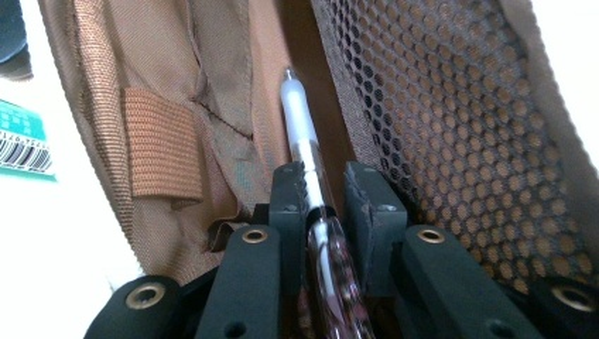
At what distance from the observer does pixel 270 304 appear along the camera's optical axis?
5.3 cm

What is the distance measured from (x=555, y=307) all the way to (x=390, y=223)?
1.31 inches

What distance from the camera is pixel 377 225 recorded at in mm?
75

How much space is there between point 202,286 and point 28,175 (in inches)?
3.11

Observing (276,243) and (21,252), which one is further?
(21,252)

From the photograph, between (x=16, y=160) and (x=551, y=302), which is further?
(x=16, y=160)

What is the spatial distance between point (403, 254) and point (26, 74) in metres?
0.222

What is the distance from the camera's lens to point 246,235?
0.073 metres

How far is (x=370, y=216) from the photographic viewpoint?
0.252 ft

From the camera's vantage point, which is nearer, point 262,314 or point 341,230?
point 262,314

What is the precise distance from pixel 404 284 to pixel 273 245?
3.2cm

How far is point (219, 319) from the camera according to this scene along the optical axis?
0.162ft

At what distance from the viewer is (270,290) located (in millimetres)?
56

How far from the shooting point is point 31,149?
0.089 metres

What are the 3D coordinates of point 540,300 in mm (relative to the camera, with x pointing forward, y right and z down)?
(56, 45, 24)

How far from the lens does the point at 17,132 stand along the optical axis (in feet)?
0.313

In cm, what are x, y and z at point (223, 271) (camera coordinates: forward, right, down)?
(6.0, -1.5, 2.0)
